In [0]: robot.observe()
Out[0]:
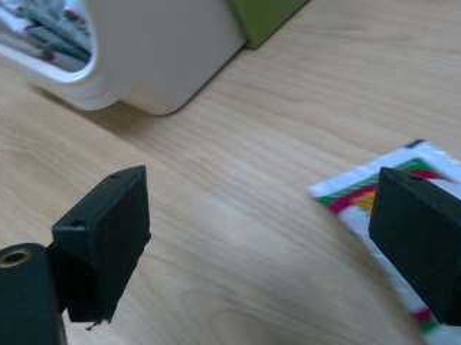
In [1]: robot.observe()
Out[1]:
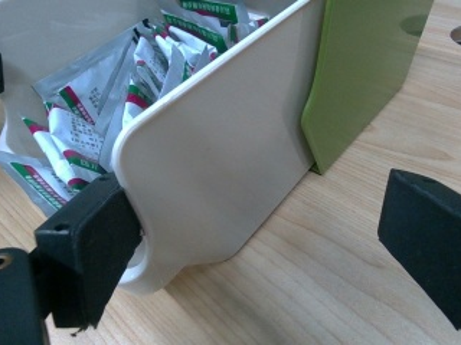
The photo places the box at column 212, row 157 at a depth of 9.5cm.
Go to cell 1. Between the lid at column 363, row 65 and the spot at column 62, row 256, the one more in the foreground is the spot at column 62, row 256.
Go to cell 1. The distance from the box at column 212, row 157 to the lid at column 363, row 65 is 11.5cm.
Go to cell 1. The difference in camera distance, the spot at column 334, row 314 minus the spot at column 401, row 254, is 5.8cm.
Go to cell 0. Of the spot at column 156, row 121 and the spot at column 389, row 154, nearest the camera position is the spot at column 389, row 154.
